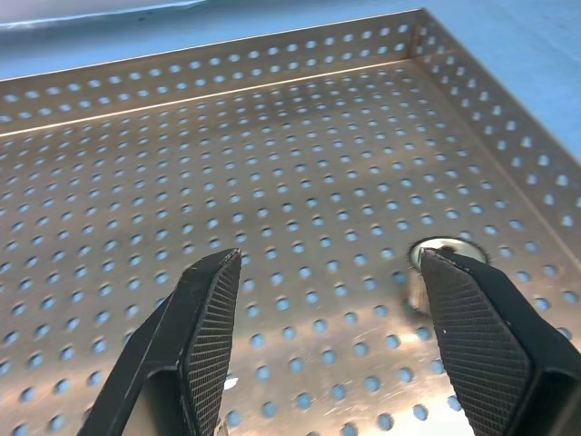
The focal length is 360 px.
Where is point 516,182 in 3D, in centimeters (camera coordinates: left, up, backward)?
(-15.2, 2.2, -23.1)

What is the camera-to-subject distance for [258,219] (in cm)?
23.1

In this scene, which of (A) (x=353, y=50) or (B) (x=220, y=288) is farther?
(A) (x=353, y=50)

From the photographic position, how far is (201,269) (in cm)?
8.3

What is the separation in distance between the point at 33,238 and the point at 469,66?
1.053 ft

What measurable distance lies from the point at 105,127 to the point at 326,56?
0.642ft

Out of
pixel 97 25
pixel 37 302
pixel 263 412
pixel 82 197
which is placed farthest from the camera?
pixel 97 25

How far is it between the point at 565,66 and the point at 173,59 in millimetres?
303

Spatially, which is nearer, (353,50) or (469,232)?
(469,232)

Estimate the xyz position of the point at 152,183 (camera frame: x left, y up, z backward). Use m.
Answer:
(0.094, 0.024, -0.255)

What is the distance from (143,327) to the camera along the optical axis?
69 mm

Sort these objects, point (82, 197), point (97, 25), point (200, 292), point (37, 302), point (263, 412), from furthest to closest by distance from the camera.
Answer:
point (97, 25)
point (82, 197)
point (37, 302)
point (263, 412)
point (200, 292)

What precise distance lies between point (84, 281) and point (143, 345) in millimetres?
174

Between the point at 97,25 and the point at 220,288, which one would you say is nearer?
the point at 220,288

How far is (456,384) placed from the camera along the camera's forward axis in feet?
0.270

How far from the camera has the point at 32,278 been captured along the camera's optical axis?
214 millimetres

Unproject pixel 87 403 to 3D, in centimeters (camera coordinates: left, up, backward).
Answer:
(9.5, -9.1, -17.1)

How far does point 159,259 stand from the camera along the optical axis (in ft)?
0.714

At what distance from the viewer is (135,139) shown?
28.3cm

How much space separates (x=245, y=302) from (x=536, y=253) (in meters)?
0.167

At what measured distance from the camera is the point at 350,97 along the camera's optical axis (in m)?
0.296

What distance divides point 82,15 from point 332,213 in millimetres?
379

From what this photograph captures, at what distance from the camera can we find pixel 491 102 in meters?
0.240
